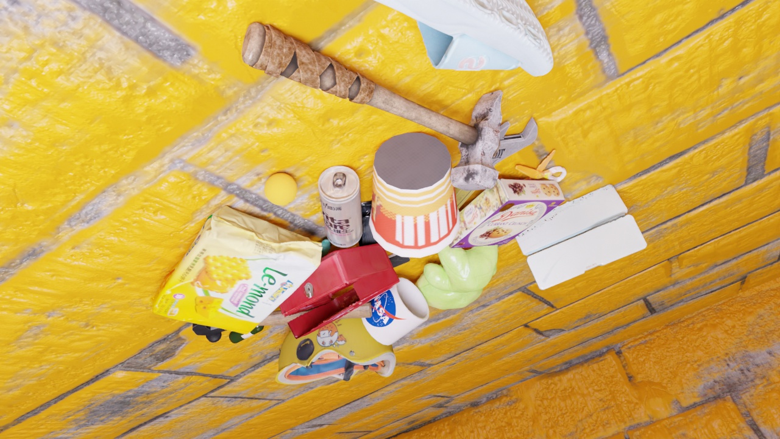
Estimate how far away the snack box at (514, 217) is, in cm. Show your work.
Opposite edges: (453, 247), (547, 180)
Real size across the view ~ 18.7 cm
Size in the image = sqrt((547 - 453)**2 + (247 - 180)**2) = 115 px
Focal length ~ 560 px
Depth = focal length * real size / size in the image = 560 * 18.7 / 115 = 91.1 cm
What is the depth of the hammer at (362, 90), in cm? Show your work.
Opposite edges: (242, 59), (499, 133)
Real size across the view ~ 27.6 cm
Size in the image = sqrt((499 - 242)**2 + (133 - 59)**2) = 267 px
Depth = focal length * real size / size in the image = 560 * 27.6 / 267 = 57.9 cm
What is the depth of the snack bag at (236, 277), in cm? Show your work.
Opposite edges: (153, 310), (321, 244)
Real size across the view ~ 25.5 cm
Size in the image = sqrt((321 - 153)**2 + (310 - 244)**2) = 180 px
Depth = focal length * real size / size in the image = 560 * 25.5 / 180 = 79.3 cm
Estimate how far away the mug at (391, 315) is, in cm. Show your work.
Opposite edges: (369, 334), (421, 293)
Real size across the view ~ 12.3 cm
Size in the image = sqrt((421 - 369)**2 + (334 - 293)**2) = 66 px
Depth = focal length * real size / size in the image = 560 * 12.3 / 66 = 104.4 cm
